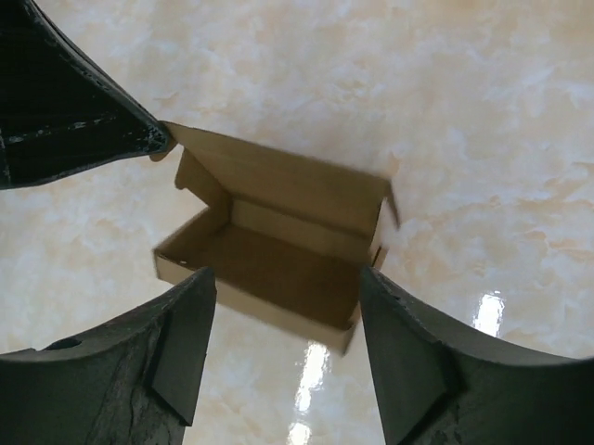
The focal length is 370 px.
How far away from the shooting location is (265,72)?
1.044ft

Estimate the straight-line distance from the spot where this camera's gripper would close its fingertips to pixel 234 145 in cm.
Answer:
8.0

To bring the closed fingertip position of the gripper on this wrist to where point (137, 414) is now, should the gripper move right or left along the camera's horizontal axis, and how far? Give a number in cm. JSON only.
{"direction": "left", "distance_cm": 2.9}

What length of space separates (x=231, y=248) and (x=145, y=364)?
0.187 meters

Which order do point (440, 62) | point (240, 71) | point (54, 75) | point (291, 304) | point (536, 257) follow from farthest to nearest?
point (240, 71), point (440, 62), point (536, 257), point (291, 304), point (54, 75)

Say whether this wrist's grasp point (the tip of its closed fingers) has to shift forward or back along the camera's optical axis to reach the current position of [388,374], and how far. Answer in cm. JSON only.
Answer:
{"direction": "back", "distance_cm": 4.1}

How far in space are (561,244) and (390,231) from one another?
0.375 feet

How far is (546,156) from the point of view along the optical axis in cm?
25.5

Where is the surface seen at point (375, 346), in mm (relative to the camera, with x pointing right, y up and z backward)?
(27, -41, -123)

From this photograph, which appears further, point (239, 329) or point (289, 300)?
point (239, 329)

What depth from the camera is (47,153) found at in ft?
0.527

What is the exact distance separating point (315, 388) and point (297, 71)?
258 millimetres

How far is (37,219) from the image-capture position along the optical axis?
358 mm

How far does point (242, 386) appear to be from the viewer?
0.934 feet

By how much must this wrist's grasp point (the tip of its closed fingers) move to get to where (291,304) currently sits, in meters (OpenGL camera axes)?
(0.001, -0.029, -0.076)

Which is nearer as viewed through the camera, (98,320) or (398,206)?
(398,206)

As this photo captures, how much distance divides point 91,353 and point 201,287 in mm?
63

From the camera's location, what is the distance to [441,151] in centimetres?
27.3

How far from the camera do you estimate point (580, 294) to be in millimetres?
238

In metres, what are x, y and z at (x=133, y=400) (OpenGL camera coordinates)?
(-0.033, -0.035, -0.072)

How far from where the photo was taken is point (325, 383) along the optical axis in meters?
0.270

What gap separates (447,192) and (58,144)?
0.797ft

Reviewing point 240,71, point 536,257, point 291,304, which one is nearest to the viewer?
point 291,304

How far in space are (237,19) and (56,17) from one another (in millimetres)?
217

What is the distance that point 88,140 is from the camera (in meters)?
0.170

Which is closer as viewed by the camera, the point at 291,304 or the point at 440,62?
the point at 291,304

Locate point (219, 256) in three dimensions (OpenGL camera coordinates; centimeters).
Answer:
(-5.4, -2.2, -25.5)
